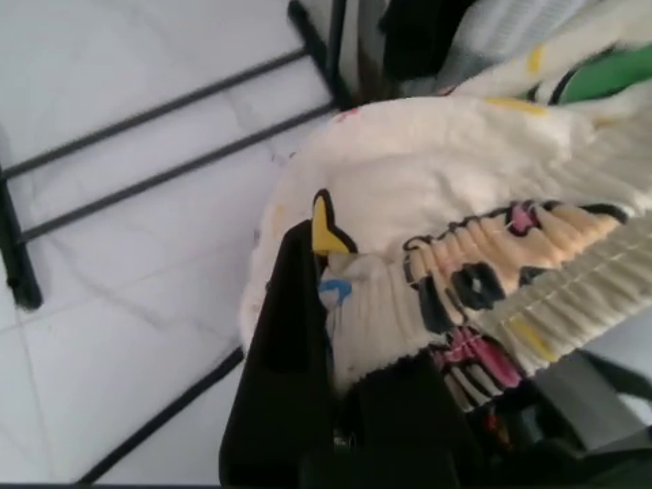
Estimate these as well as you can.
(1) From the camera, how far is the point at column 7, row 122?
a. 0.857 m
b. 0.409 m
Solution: a.
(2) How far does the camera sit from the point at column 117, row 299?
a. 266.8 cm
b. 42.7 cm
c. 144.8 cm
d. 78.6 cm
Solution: d.
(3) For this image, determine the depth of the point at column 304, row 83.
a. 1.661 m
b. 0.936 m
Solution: b.
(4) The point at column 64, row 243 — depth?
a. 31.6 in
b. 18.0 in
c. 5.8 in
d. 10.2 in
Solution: a.
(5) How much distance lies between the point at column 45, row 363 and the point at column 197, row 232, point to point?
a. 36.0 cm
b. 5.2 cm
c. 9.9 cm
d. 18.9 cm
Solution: a.
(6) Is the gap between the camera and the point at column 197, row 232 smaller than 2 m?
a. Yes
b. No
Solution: a.
